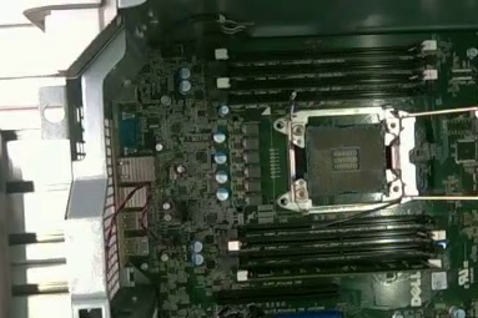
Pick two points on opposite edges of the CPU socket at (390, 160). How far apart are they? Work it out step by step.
Physical span ~ 6.7 cm
Opposite edges: (388, 109), (393, 201)
Span in pixels = sqrt((393 - 388)**2 + (201 - 109)**2) = 92 px
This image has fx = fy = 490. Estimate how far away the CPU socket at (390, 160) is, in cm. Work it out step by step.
Distance from the camera = focal length * physical span / span in pixels = 490 * 6.7 / 92 = 35.7 cm
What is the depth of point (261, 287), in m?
0.361
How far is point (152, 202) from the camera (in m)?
0.356
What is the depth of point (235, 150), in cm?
35.8
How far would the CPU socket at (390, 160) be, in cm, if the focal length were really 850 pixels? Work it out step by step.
Distance from the camera = focal length * physical span / span in pixels = 850 * 6.7 / 92 = 61.9 cm
